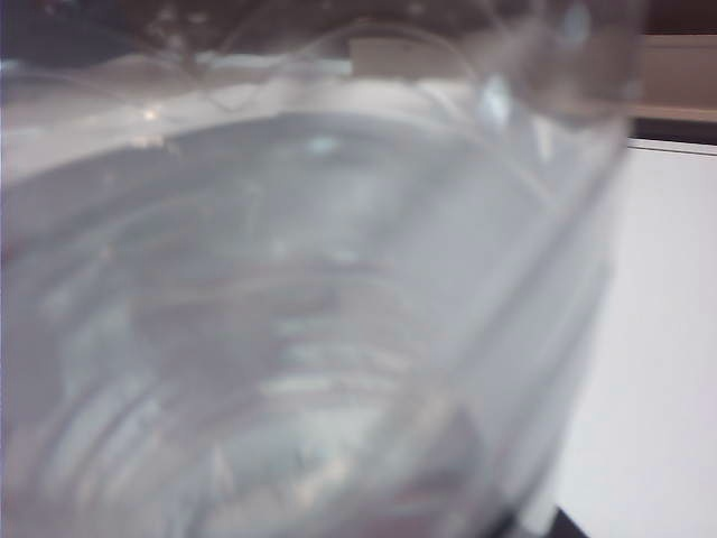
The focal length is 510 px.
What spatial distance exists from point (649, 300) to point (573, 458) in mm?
98

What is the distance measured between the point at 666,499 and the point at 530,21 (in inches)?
17.14

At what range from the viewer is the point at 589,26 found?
44.6 cm

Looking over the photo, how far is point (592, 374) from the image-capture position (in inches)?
7.77

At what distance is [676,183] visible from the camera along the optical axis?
0.319 metres

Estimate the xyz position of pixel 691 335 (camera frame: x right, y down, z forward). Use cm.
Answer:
(13.3, 2.8, 20.8)

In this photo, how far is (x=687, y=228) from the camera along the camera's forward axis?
27.5 centimetres

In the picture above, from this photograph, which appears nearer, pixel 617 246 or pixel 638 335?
pixel 638 335

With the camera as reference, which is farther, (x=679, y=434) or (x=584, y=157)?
(x=584, y=157)

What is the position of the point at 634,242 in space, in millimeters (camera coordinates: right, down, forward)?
(142, -13, 270)

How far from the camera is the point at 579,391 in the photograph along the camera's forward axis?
7.59 inches

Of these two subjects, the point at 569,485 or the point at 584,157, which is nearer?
the point at 569,485

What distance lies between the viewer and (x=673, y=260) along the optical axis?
0.253m

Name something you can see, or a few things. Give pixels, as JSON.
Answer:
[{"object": "bottle", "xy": [291, 325]}]

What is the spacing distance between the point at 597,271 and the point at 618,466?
117mm

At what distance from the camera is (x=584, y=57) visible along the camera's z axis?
0.448m

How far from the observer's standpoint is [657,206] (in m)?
0.299

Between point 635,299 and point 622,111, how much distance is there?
0.854ft
